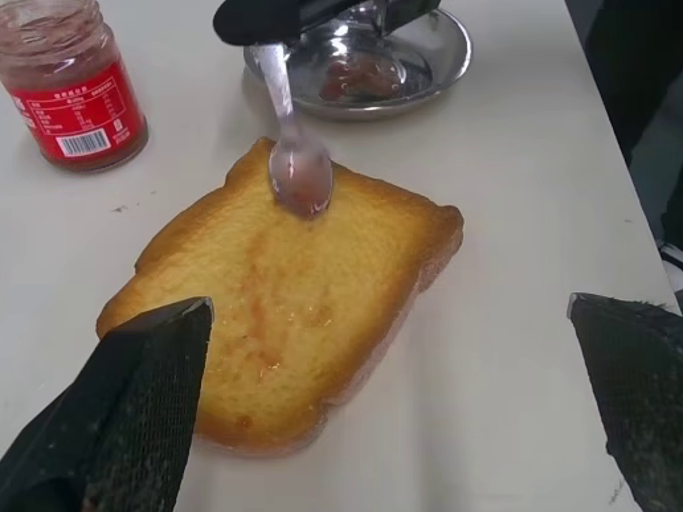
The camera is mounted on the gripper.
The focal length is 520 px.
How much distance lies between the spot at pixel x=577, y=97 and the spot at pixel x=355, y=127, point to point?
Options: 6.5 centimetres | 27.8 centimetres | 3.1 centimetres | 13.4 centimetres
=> 13.4 centimetres
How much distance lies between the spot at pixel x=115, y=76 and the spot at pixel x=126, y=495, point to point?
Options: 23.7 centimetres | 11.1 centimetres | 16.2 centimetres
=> 23.7 centimetres
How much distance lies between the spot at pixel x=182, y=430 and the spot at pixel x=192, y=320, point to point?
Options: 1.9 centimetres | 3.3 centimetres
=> 1.9 centimetres
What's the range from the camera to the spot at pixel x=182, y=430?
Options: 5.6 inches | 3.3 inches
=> 3.3 inches
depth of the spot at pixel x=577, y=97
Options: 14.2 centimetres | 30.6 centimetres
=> 30.6 centimetres
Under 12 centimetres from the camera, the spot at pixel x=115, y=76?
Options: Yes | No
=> No
